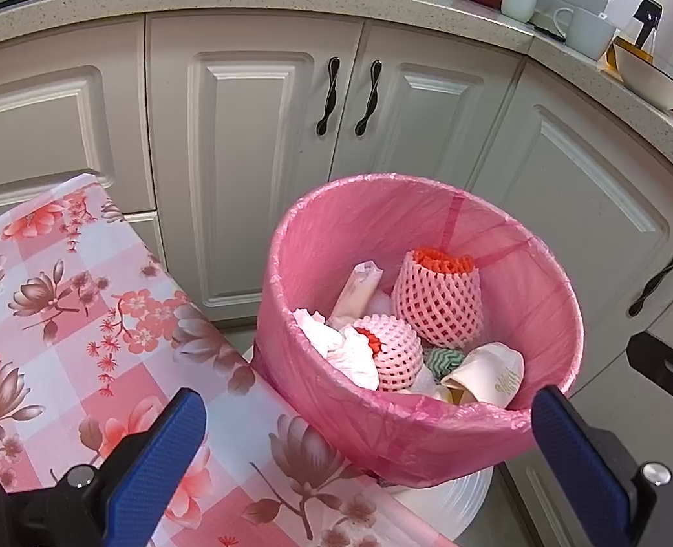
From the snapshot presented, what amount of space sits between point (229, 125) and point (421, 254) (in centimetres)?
35.7

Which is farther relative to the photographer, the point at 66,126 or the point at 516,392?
the point at 66,126

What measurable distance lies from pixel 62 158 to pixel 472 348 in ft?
1.985

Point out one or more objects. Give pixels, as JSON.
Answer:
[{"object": "floral tablecloth", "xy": [14, 321]}]

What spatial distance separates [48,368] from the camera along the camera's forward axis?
9.17 inches

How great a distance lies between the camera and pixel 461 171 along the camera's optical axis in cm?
73.5

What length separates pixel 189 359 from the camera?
266 millimetres

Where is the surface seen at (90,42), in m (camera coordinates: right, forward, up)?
(-0.319, 0.372, 0.291)

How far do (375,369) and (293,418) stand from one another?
80 mm

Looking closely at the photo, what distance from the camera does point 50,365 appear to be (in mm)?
235

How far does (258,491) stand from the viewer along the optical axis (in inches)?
8.39

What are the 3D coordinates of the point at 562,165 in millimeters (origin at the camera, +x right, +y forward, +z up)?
(352, 538, 173)

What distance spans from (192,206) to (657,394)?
77.1 centimetres

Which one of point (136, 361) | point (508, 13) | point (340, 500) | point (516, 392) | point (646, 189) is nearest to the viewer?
point (340, 500)

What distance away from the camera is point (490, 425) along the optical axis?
0.612 ft

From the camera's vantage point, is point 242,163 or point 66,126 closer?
point 66,126

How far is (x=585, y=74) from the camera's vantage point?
16.94 inches

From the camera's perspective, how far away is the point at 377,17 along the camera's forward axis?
443 millimetres
